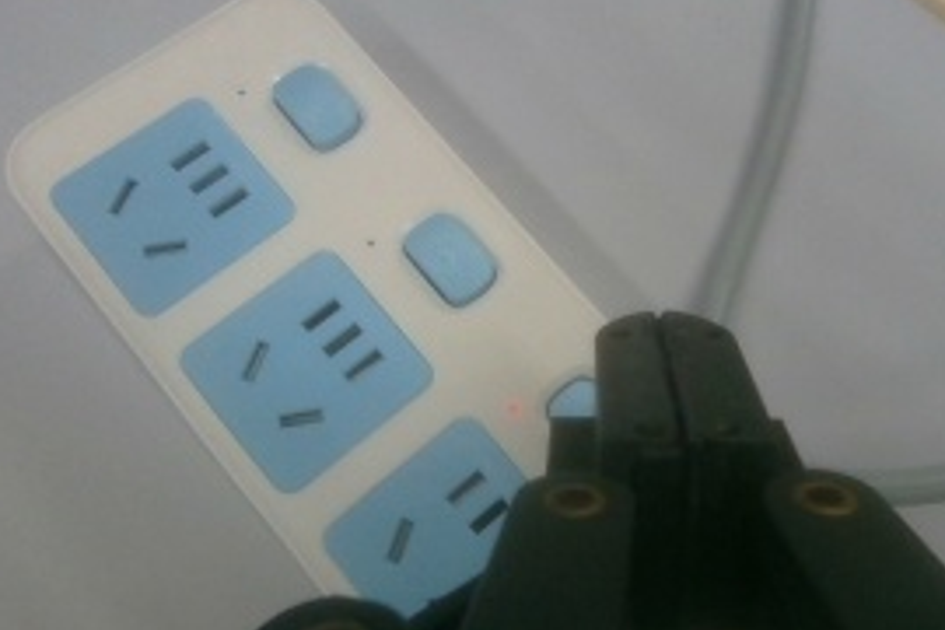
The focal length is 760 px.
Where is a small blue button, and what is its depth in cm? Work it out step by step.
Location: (449, 260)
Opposite edges: (420, 222), (482, 293)
Apparent size = sqrt((482 - 420)**2 + (293 - 222)**2) = 94 px
Real size ~ 1.9 cm
Distance = focal length * real size / apparent size = 760 * 1.9 / 94 = 15.4 cm
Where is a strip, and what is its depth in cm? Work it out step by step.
Location: (243, 281)
Opposite edges: (179, 408), (470, 173)
Apparent size = sqrt((470 - 179)**2 + (408 - 173)**2) = 374 px
Real size ~ 7.0 cm
Distance = focal length * real size / apparent size = 760 * 7.0 / 374 = 14.2 cm
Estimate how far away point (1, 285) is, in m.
0.167
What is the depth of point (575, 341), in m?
0.148
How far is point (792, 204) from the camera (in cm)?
19.3
